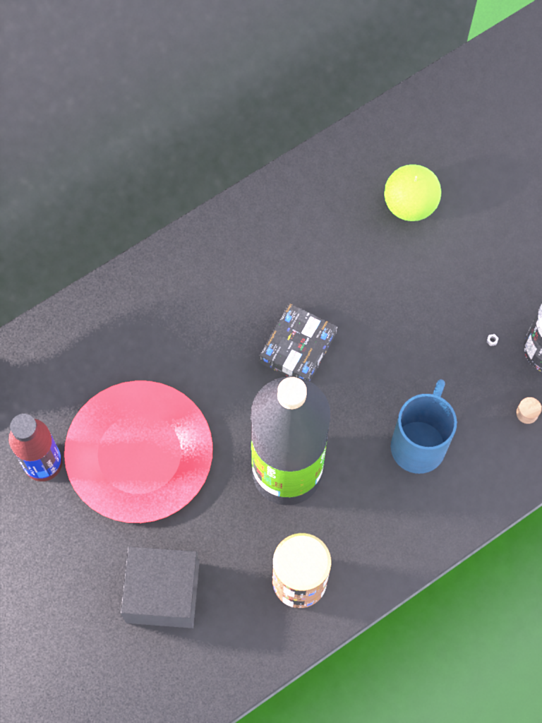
Could you estimate how far the box located at (160, 587) is from the camera? Answer: 5.3 feet
Depth reading at the bottle located at (288, 439)? Answer: 4.9 feet
Please tell me the depth of pixel (158, 440) as seen from the camera. Answer: 5.7 feet
distance camera the plate located at (138, 451) Answer: 5.7 feet
The cylinder located at (528, 410) is how far from the camera? Answer: 5.7 feet
Along the viewing direction, how far away is pixel (426, 160)? Answer: 6.2 feet
I'd like to know the distance between the bottle located at (288, 439) and the cylinder located at (528, 410). Answer: 1.3 feet
